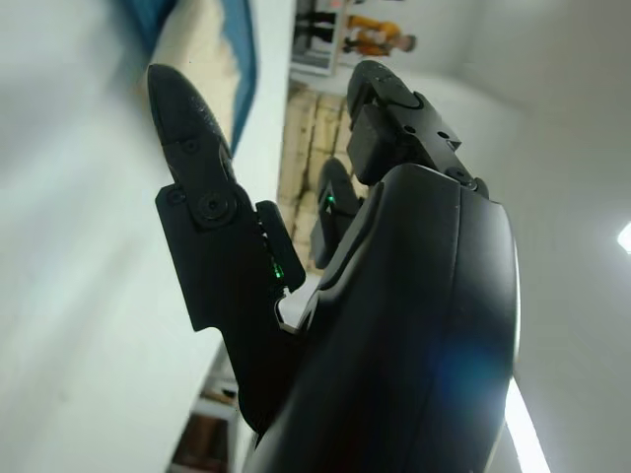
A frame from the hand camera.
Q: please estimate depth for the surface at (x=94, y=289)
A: 175 millimeters
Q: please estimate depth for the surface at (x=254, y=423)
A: 68 millimeters
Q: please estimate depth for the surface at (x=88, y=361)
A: 183 millimeters
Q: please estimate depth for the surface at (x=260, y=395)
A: 69 millimeters
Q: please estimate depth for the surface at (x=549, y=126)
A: 2951 millimeters
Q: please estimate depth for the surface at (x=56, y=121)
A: 130 millimeters
